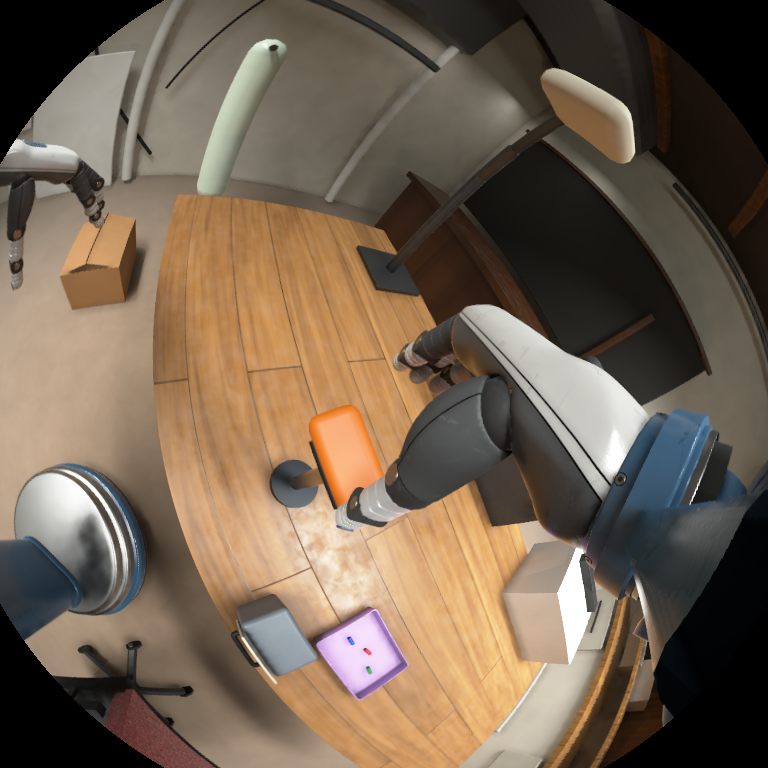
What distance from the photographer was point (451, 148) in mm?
2268

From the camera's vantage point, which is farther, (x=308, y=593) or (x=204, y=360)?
(x=204, y=360)

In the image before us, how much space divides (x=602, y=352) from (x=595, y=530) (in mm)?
2635

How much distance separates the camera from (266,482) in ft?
1.552

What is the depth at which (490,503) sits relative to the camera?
788mm

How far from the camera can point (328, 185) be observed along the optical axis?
2.393 m

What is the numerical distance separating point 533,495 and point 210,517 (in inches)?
20.49

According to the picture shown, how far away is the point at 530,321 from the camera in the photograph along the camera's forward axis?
5.619ft

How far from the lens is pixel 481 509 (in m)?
0.793

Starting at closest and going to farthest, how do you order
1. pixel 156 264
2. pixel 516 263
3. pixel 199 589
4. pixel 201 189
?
pixel 199 589
pixel 201 189
pixel 156 264
pixel 516 263

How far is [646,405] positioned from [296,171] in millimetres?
4276

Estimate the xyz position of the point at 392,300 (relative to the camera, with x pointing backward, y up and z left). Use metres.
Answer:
(-0.985, 0.319, -0.032)

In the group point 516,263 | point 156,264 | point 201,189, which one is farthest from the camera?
point 516,263

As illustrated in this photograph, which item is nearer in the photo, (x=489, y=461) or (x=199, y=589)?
(x=489, y=461)

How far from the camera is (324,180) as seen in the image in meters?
2.307

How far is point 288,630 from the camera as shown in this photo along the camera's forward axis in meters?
0.280

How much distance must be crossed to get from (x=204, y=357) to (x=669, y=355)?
9.702ft

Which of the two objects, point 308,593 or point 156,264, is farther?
point 156,264

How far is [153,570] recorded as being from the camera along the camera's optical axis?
611 mm

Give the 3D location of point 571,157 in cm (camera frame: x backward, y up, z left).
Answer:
(-169.5, 258.2, -213.7)

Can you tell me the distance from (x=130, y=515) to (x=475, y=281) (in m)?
2.400

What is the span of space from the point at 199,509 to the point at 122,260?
4.513ft

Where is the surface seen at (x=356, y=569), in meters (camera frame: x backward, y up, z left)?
(-0.489, -0.410, 0.061)
